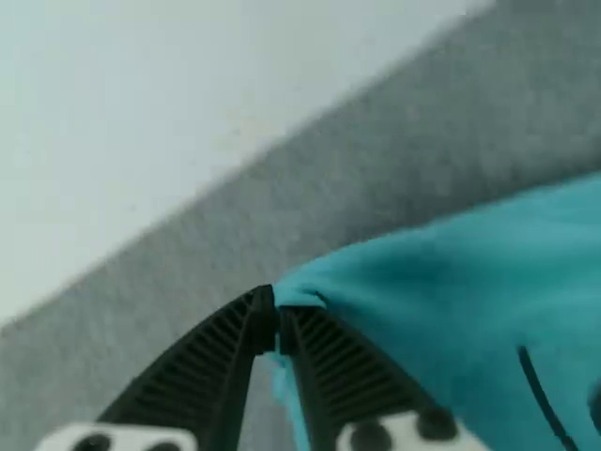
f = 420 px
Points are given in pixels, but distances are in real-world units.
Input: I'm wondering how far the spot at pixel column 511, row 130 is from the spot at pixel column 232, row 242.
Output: About 196 mm, straight-line.
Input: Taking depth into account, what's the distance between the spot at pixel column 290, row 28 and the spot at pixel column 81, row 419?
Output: That's roughly 283 mm.
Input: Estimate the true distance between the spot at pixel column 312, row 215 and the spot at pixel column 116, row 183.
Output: Approximately 137 mm.
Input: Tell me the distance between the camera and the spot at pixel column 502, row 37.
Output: It's about 307 mm away.
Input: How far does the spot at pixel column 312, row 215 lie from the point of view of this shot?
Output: Around 284 mm.
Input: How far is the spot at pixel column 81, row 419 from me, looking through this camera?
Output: Roughly 268 mm.
